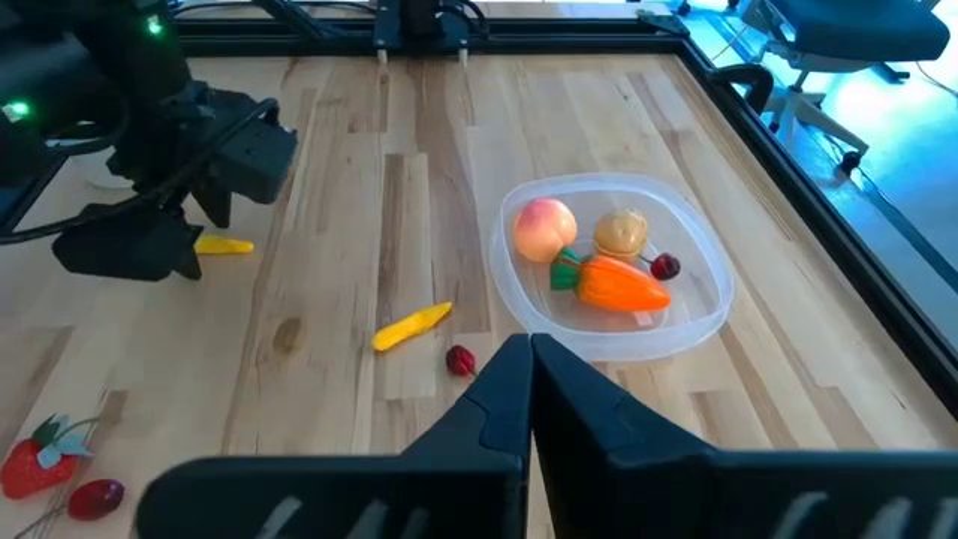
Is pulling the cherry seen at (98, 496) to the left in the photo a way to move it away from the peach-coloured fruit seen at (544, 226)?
yes
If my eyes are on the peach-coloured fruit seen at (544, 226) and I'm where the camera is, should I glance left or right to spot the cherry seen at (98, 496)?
left
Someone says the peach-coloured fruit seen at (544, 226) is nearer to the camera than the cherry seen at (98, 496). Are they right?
no
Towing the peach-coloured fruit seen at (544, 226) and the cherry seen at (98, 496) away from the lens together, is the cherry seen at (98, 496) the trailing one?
yes
